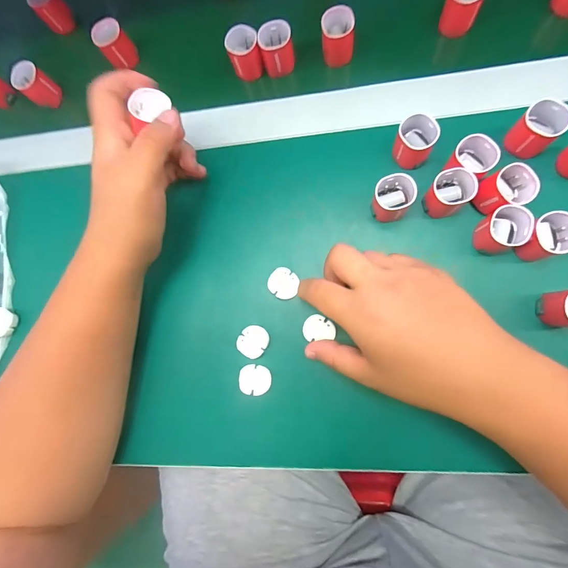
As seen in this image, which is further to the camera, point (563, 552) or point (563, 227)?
point (563, 552)

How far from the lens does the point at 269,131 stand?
1.018 ft

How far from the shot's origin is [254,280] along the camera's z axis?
1.004ft

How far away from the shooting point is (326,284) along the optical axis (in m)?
0.24

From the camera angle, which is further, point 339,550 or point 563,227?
point 339,550

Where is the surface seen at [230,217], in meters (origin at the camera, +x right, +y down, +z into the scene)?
(-0.050, -0.063, 0.312)

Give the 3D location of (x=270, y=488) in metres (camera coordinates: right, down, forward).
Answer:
(-0.016, 0.232, 0.377)

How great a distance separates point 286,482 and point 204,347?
20.2cm

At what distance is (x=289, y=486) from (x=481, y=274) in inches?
12.23

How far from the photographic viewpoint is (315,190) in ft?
1.00

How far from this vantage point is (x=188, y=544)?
14.65 inches

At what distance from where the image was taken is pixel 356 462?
288 mm

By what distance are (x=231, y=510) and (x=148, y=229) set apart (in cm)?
31.6

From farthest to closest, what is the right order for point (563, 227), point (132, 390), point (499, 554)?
point (499, 554)
point (132, 390)
point (563, 227)

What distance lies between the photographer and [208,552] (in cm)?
35.7

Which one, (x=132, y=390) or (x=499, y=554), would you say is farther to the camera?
(x=499, y=554)

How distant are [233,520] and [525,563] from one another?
29.6 cm

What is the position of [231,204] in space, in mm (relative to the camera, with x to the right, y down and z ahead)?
(-49, -76, 313)

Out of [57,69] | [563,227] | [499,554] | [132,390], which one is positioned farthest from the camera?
[57,69]

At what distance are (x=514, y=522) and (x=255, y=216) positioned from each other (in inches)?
16.16

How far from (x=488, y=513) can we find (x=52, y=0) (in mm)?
726

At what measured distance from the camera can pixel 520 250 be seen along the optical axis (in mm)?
265

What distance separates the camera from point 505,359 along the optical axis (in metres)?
0.20
